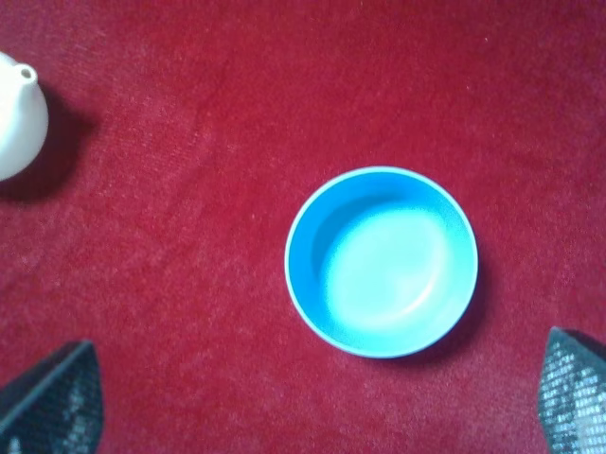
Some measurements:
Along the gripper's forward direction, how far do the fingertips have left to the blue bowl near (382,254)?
approximately 0.26 meters

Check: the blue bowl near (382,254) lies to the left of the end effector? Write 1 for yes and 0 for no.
0

